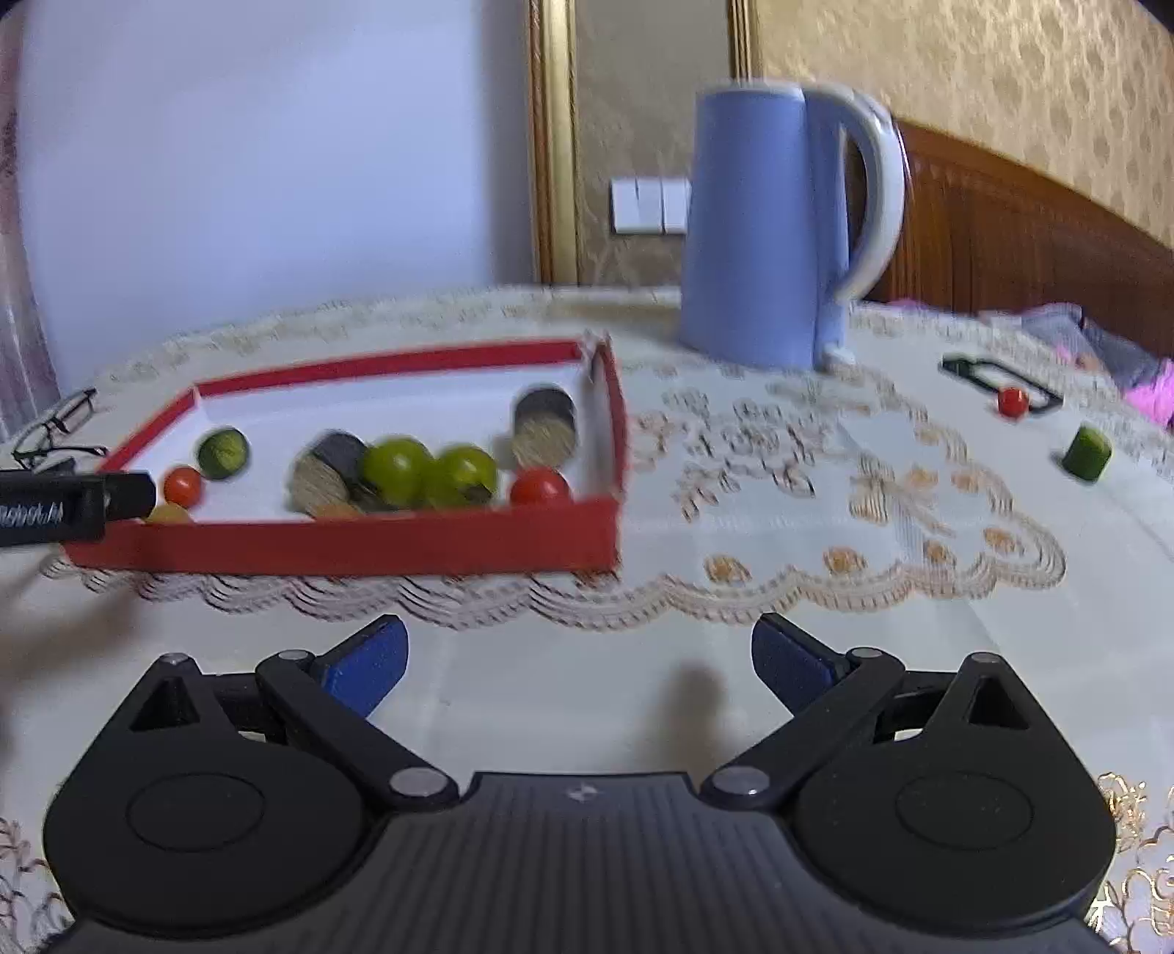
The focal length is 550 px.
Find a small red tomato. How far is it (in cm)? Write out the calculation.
Position in the image: (536, 485)
Endpoints: (510, 487), (567, 483)
Size in pixels = √((567 − 510)² + (487 − 483)²) = 57 px
True size ≈ 2.4 cm
Depth = focal length × true size ÷ size in pixels = 550 × 2.4 ÷ 57 = 23.2 cm
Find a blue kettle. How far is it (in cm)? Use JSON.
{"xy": [768, 279], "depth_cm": 37.3}
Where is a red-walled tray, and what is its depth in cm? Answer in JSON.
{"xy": [442, 395], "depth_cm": 35.9}
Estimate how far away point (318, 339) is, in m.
0.536
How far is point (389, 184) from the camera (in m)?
0.838
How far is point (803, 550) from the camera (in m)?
0.219
